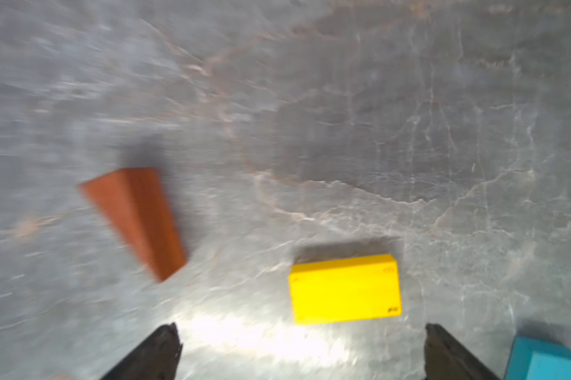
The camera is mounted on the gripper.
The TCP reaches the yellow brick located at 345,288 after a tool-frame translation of 2.7 cm to the right, 2.3 cm down and 4.8 cm forward.
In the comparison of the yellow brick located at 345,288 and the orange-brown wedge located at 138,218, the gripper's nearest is the yellow brick.
